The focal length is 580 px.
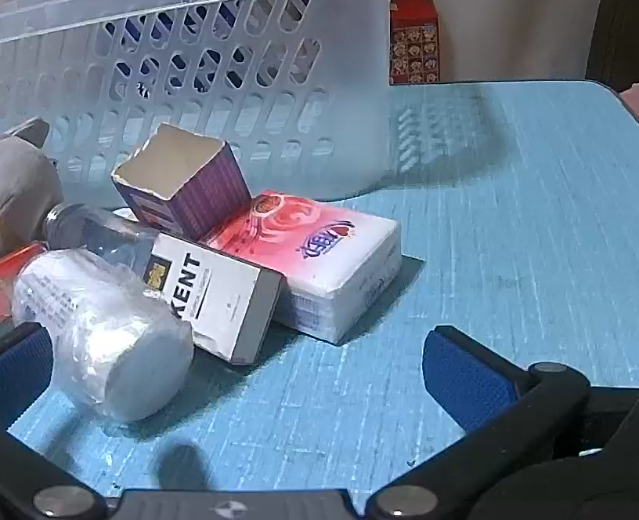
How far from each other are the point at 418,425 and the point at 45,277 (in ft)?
0.47

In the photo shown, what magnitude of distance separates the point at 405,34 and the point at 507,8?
25.5 cm

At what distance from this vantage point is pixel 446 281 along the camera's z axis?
0.816ft

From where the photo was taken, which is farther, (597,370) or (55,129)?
(55,129)

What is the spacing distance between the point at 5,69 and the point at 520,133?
316mm

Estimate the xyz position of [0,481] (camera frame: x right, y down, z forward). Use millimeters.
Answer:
(-36, 27, 58)

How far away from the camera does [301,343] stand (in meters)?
0.22

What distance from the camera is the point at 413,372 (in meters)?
0.21

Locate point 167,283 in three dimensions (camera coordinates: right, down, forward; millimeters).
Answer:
(-60, 10, 226)

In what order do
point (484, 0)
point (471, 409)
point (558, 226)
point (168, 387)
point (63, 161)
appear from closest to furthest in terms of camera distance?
1. point (471, 409)
2. point (168, 387)
3. point (558, 226)
4. point (63, 161)
5. point (484, 0)

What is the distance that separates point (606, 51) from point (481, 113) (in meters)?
0.94

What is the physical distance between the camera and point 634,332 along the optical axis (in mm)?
207

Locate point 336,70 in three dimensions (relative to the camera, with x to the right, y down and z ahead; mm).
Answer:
(9, -89, 269)

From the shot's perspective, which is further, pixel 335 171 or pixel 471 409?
pixel 335 171

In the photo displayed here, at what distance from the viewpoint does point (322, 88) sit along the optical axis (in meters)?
0.28

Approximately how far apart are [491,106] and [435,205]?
0.486 ft

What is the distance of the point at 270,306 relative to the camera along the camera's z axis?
0.21m

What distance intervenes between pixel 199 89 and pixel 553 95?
27.9cm

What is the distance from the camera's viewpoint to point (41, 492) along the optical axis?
0.190 ft

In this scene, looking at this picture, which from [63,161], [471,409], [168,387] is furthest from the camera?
[63,161]

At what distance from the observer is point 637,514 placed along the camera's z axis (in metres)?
0.05

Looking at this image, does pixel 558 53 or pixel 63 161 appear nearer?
pixel 63 161

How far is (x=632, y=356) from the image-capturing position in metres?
0.20
